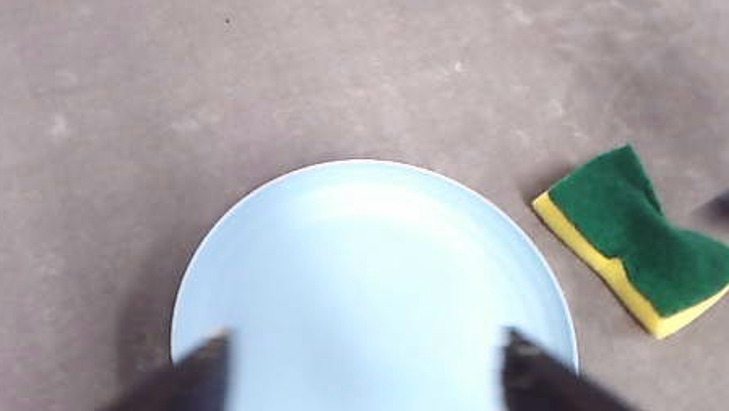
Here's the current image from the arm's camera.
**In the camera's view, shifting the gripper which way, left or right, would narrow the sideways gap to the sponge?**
right

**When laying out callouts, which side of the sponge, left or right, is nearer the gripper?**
left

